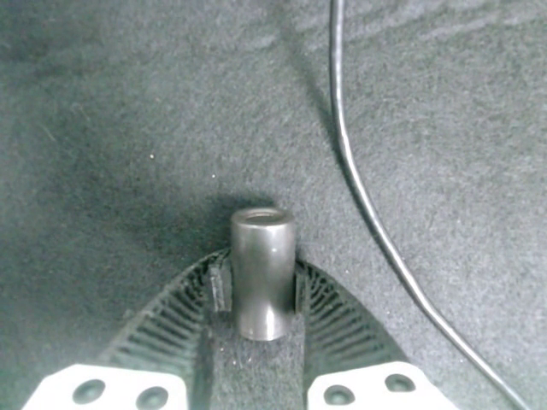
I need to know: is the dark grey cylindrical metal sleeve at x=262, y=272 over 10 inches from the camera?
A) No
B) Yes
A
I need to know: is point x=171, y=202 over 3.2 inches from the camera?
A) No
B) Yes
B
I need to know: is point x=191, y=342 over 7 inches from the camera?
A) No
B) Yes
A
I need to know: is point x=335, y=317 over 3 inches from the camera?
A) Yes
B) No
A
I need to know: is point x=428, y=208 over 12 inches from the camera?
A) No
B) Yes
A
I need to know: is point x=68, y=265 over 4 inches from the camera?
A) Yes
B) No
A
